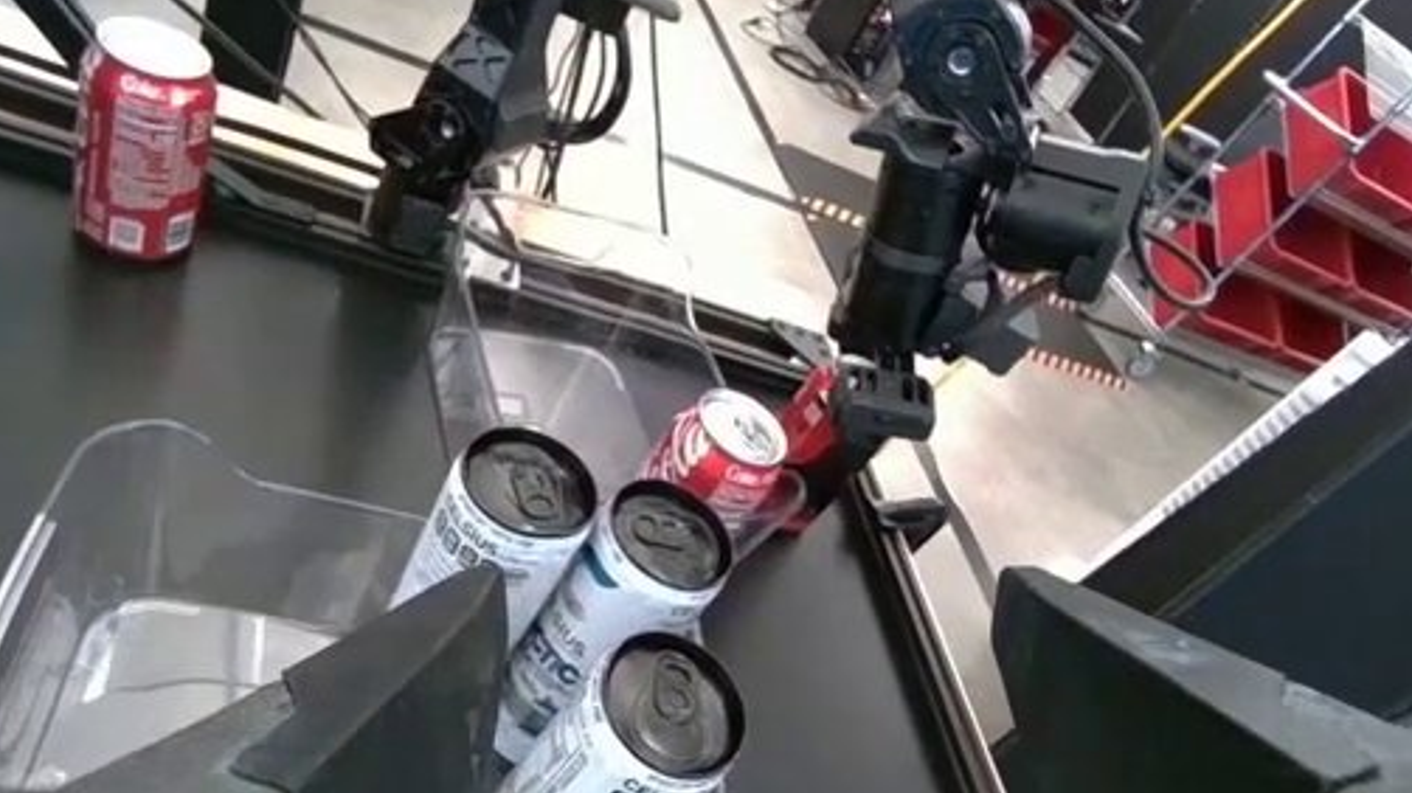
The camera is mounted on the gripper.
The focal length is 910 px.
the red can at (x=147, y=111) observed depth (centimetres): 47
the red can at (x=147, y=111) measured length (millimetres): 130
